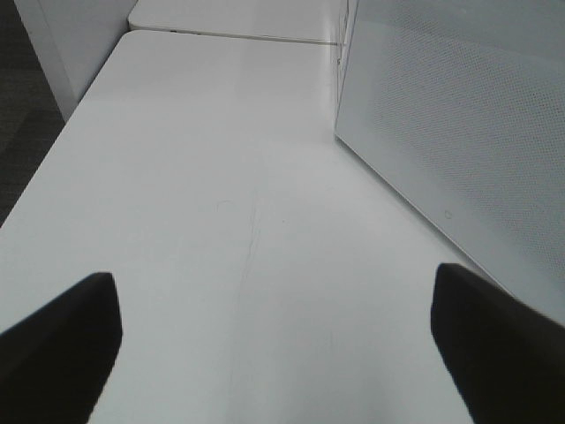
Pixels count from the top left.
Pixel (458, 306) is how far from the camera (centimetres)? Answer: 10.7 cm
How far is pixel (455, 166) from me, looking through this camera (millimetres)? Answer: 395 mm
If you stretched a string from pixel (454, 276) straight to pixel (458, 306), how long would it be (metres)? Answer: 0.007 m
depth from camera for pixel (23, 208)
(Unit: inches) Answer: 18.0 in
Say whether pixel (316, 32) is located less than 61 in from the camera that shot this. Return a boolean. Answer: true
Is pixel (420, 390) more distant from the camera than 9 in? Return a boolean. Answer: true
